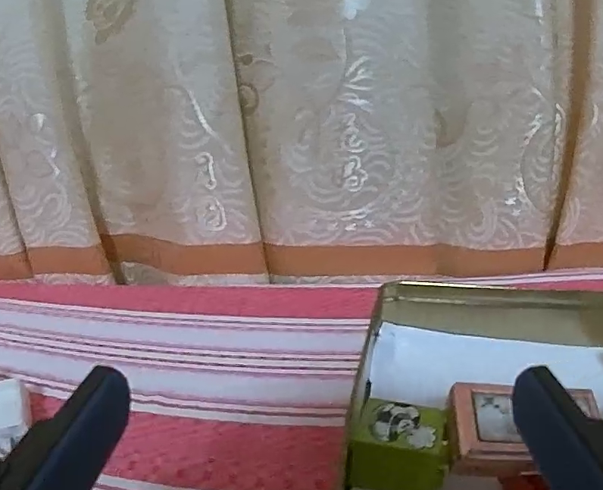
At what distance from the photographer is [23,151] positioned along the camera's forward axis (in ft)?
1.169

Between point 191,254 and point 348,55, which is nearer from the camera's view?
point 348,55

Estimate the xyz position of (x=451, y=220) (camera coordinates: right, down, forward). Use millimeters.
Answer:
(137, -22, 407)

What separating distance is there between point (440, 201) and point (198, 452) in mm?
290

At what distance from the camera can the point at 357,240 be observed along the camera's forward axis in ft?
1.339

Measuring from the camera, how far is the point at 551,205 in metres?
0.386

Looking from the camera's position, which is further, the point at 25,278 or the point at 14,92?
the point at 25,278

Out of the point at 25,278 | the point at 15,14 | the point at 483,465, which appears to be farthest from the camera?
the point at 25,278

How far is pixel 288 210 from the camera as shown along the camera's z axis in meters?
0.402

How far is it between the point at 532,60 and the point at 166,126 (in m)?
0.311

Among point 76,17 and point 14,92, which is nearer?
point 14,92

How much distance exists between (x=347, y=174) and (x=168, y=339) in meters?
0.196

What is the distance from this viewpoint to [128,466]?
213 millimetres

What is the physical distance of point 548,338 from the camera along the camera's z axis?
11.19 inches

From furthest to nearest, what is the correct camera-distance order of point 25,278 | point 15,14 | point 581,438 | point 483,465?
point 25,278, point 15,14, point 483,465, point 581,438

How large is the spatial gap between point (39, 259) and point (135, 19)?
247mm

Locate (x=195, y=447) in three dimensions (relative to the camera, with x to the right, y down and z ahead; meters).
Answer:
(-0.058, 0.109, 0.231)

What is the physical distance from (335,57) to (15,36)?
275 mm

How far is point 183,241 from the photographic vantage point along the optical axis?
1.336 feet

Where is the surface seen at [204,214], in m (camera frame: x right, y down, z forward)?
(-0.083, -0.026, 0.394)

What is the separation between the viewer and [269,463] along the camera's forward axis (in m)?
0.220

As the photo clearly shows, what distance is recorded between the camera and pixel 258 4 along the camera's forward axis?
0.338 meters

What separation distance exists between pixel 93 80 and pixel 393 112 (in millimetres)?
270
